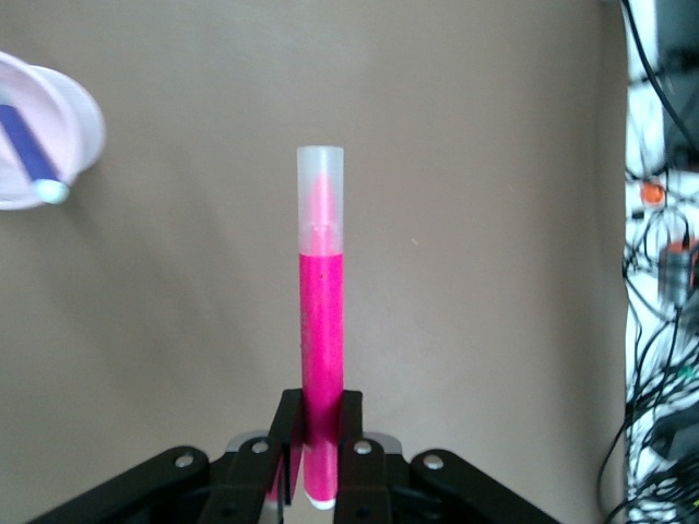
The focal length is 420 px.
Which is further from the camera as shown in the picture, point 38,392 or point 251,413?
point 251,413

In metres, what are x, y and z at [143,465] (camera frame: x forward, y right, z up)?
(0.108, -0.054, -0.052)

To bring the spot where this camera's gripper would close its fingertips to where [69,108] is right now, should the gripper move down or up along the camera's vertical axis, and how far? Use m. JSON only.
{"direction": "up", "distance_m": 0.158}

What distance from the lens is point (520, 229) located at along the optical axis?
1.691 ft

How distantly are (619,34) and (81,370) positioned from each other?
0.666m

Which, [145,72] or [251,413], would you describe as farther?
[251,413]

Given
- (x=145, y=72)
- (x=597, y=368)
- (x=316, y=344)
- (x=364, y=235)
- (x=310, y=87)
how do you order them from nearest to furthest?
(x=316, y=344) < (x=145, y=72) < (x=310, y=87) < (x=364, y=235) < (x=597, y=368)

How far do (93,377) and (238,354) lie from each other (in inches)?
5.44

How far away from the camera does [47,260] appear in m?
0.360

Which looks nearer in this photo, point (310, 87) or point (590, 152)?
point (310, 87)

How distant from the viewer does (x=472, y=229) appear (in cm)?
49.2

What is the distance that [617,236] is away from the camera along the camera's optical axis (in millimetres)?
574

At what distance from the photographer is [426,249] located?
0.481m

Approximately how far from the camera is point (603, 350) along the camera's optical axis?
65.1cm

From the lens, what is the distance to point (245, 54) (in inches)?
14.00

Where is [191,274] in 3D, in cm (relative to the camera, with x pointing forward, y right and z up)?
(40.4, -15.4, -1.0)

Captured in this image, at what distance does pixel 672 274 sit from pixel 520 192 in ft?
1.061

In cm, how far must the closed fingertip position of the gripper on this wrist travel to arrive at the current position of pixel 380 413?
40.6

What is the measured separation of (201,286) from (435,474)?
0.351 metres

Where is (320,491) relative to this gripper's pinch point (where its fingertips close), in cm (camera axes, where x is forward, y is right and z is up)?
(-0.8, -0.1, -2.5)

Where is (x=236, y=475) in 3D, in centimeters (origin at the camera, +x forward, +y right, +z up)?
(10.5, -2.9, -5.3)

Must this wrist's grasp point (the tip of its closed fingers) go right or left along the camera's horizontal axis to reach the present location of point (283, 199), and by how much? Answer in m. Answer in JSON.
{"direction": "left", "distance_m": 0.055}

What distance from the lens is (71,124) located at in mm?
266

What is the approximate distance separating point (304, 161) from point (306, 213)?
1.7 cm

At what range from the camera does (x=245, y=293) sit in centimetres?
42.8

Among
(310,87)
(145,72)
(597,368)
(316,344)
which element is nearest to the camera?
(316,344)

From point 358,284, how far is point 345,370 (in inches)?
4.36
